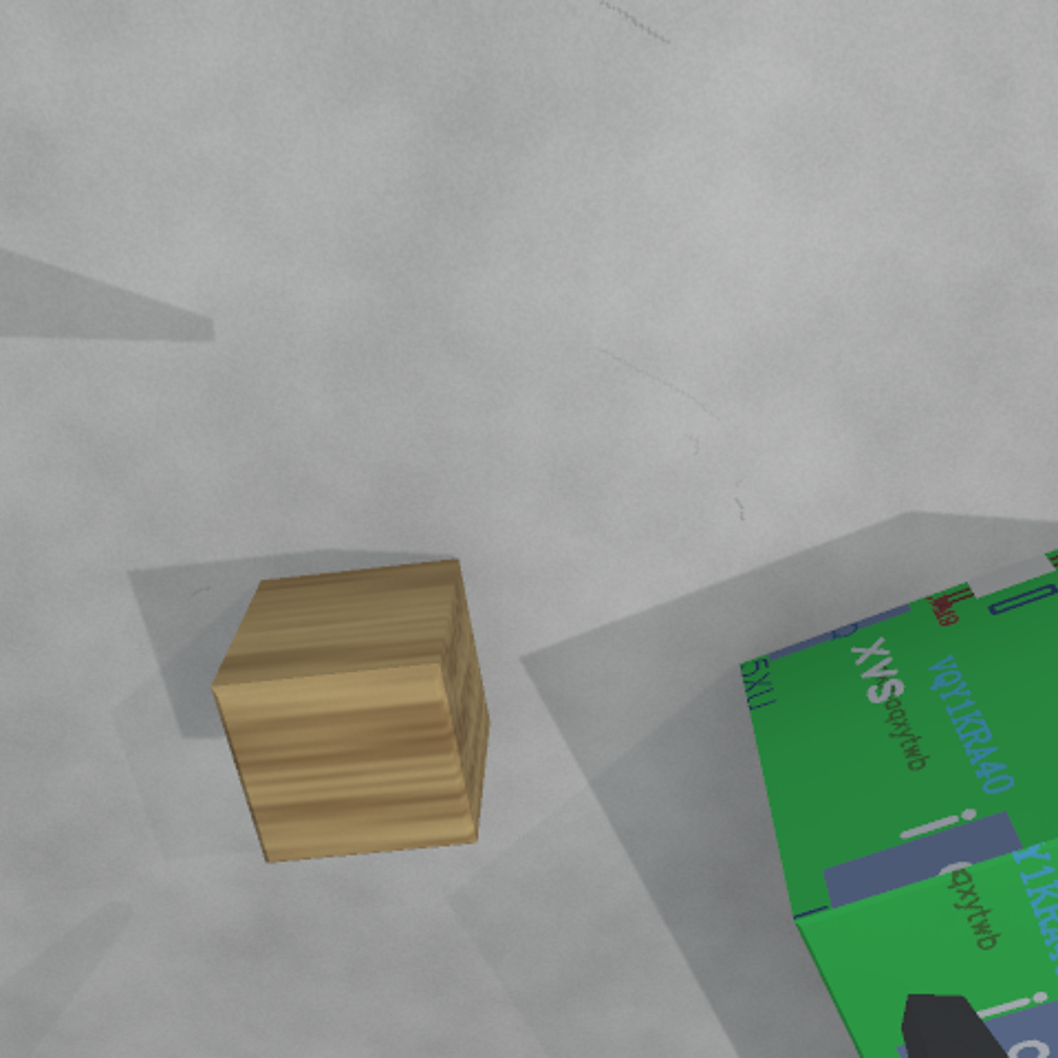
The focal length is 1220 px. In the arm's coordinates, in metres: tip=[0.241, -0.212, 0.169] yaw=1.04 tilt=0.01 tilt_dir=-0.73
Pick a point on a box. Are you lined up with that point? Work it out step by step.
Box: pixel (1056, 823)
Where the gripper would land: (518, 382)
Gap right in the picture ≈ 0.090 m
Gap up in the picture ≈ -0.045 m
Picture right, in the arm's axes = (cos(yaw), sin(yaw)) = (cos(1.04), sin(1.04)) = (0.506, 0.862)
Picture up, in the arm's axes = (-sin(yaw), cos(yaw)) = (-0.862, 0.506)
Move = gap right · picture right + gap up · picture up = 0.090 · (0.506, 0.862) + (-0.045) · (-0.862, 0.506) = (0.084, 0.055) m
Goal = tip + move = (0.241, -0.212) + (0.084, 0.055) = (0.325, -0.157) m
Length of the move = √(0.084² + 0.055²) = 0.100 m
Lined up (within 0.02 m)? 0.100 ≥ 0.02, so no
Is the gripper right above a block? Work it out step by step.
Block: pixel (358, 713)
Where the gripper would land: (518, 382)
Gap right in the picture ≈ -0.028 m
Gap up in the picture ≈ -0.050 m
Picture right, in the arm's axes = (cos(yaw), sin(yaw)) = (cos(1.04), sin(1.04)) = (0.506, 0.862)
Picture up, in the arm's axes = (-sin(yaw), cos(yaw)) = (-0.862, 0.506)
Move = gap right · picture right + gap up · picture up = -0.028 · (0.506, 0.862) + (-0.050) · (-0.862, 0.506) = (0.029, -0.049) m
Goal = tip + move = (0.241, -0.212) + (0.029, -0.049) = (0.270, -0.261) m
Length of the move = √(0.029² + (-0.049)²) = 0.057 m
Lined up (within 0.02 m)? 0.057 ≥ 0.02, so no
